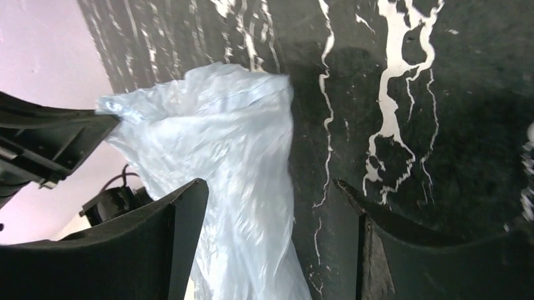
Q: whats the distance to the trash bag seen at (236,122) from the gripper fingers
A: 4.9 centimetres.
